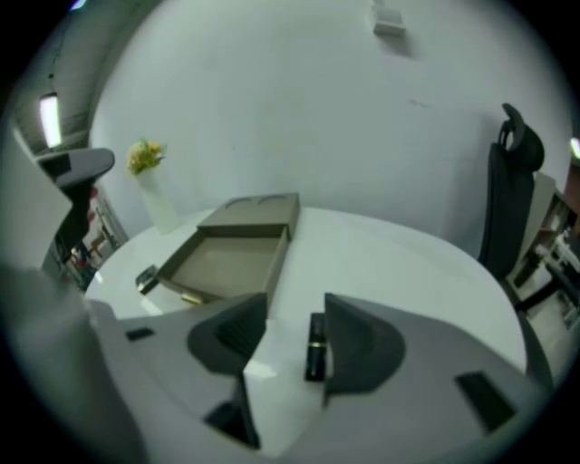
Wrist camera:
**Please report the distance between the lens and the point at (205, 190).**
20.9 in

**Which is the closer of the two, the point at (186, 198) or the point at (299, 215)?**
the point at (299, 215)

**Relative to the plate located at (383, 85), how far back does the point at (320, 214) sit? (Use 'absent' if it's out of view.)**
absent

